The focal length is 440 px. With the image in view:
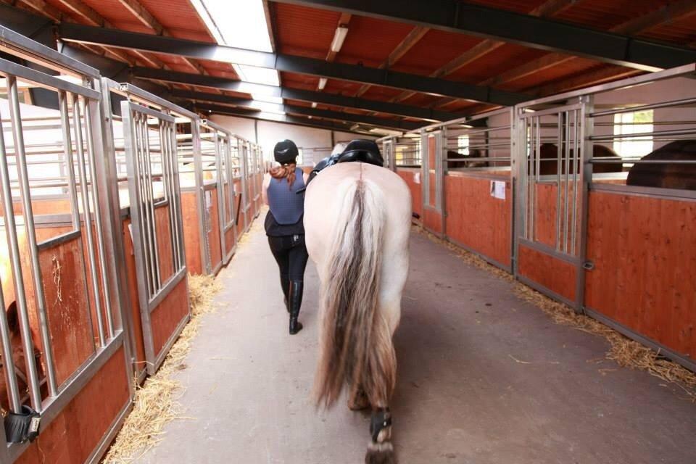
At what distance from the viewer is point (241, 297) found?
4289mm

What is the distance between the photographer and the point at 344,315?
70.6 inches

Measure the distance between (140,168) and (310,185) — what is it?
43.3 inches

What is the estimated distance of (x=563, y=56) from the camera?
5852mm

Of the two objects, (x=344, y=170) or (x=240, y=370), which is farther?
(x=240, y=370)

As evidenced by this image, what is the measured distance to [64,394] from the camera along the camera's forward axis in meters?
1.65

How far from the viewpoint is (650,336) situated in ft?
9.23

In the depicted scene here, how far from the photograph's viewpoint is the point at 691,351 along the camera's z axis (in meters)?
2.50

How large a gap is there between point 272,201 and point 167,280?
910 mm

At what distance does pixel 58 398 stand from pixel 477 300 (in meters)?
3.28

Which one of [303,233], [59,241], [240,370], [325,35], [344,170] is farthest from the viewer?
[325,35]

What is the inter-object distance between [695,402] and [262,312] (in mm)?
2978

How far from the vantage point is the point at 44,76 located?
156cm

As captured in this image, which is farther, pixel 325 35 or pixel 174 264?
pixel 325 35

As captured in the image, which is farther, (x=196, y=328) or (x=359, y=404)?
(x=196, y=328)

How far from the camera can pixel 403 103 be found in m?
12.1

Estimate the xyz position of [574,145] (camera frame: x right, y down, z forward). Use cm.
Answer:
(182, -69, 354)

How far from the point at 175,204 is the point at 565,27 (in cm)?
446

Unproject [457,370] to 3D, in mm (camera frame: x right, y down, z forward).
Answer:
(669, 846, 2686)

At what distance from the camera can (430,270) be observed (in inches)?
205

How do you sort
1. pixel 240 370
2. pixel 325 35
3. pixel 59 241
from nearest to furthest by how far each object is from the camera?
pixel 59 241
pixel 240 370
pixel 325 35

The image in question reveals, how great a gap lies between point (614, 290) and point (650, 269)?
0.38 metres

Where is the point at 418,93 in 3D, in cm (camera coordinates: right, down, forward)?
(170, -332, 1060)
